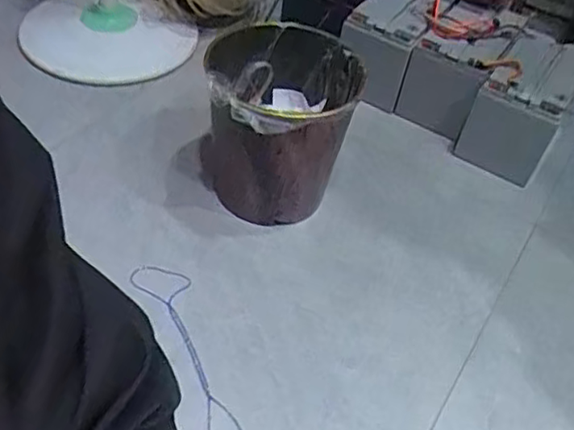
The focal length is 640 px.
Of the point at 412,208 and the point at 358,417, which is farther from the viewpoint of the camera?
the point at 412,208

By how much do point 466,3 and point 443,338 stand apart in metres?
0.73

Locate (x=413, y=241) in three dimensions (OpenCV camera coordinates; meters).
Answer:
(0.217, 0.046, 1.100)

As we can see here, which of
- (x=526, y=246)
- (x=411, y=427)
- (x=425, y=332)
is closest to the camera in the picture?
(x=411, y=427)

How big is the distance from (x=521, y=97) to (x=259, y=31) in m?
0.49

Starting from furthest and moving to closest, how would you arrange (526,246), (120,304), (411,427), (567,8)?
1. (567,8)
2. (526,246)
3. (411,427)
4. (120,304)

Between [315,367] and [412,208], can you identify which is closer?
[315,367]

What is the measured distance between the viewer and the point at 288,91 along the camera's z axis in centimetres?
110.1

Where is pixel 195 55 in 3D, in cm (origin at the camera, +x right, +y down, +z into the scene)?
(-20.1, -35.2, 139.0)

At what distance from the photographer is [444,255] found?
1092 mm

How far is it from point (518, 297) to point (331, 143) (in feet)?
1.33

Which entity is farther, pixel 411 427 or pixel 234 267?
pixel 234 267

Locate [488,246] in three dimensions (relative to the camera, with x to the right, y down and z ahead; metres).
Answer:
(0.352, 0.054, 1.127)

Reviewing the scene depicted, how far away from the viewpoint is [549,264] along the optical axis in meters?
1.12

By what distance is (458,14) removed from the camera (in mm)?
1306

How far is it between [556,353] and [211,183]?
62.9cm

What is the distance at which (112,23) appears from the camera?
4.672ft

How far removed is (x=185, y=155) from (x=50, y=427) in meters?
0.97

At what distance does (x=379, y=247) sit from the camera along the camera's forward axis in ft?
3.56

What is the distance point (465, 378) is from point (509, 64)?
1.997 feet

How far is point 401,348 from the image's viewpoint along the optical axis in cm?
94.9

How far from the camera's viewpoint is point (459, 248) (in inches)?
43.90

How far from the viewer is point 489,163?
1.27 m
